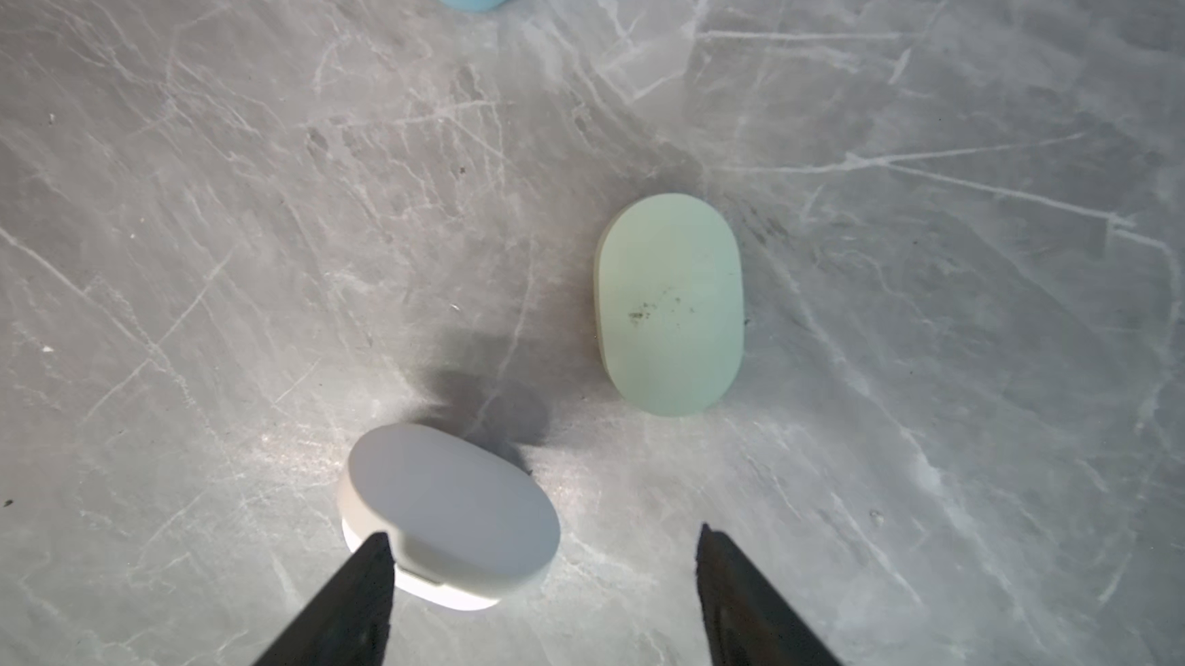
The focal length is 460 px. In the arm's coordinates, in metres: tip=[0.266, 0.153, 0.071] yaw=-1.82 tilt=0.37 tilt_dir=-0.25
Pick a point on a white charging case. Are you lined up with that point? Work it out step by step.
White charging case: pixel (464, 512)
Where the gripper would land: (550, 439)
Offset right in the image ≈ -0.022 m
Offset up in the image ≈ -0.003 m
Image right, in the arm's axes = (cos(yaw), sin(yaw)) = (cos(-1.82), sin(-1.82)) = (-0.247, -0.969)
Image up, in the arm's axes = (-sin(yaw), cos(yaw)) = (0.969, -0.247)
Move = offset right × image right + offset up × image up = -0.022 × (-0.247, -0.969) + (-0.003) × (0.969, -0.247) = (0.003, 0.022) m
New position = tip + move = (0.266, 0.153) + (0.003, 0.022) = (0.269, 0.175) m
Length of the move = √(0.003² + 0.022²) = 0.022 m
Lined up (within 0.02 m)? 0.022 ≥ 0.02, so no
